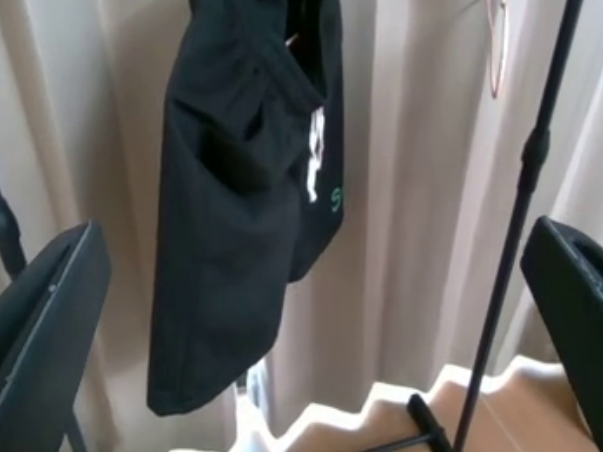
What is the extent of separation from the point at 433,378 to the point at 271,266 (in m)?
0.863

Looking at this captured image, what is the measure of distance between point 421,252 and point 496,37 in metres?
0.445

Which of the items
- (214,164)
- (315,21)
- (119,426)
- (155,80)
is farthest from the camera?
(119,426)

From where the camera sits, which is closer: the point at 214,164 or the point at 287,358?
the point at 214,164

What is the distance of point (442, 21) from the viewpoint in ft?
3.033

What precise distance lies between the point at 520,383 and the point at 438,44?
970 millimetres

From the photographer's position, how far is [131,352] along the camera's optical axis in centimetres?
104.6

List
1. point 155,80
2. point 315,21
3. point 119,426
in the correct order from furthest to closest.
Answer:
point 119,426
point 155,80
point 315,21

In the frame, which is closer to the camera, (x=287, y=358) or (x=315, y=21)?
(x=315, y=21)

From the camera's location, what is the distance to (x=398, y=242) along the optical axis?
1.187 metres

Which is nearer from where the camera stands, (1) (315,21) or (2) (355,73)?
(1) (315,21)

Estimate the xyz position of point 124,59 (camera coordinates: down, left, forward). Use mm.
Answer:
(-232, 249, 799)

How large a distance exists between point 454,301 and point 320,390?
0.381m

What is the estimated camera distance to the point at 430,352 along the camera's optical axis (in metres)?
1.341

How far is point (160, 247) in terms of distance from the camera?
1.780 feet

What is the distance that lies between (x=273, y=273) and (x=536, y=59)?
66.3cm

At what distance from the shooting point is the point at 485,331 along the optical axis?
1.050 m

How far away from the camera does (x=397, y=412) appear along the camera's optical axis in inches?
55.88

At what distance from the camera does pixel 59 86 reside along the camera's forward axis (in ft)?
2.414

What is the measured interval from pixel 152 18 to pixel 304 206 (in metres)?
0.330

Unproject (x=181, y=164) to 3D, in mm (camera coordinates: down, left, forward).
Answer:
(-55, 107, 506)

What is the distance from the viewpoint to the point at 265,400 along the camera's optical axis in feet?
4.118

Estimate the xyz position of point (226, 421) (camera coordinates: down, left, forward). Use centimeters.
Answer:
(43.9, 16.9, 124.8)
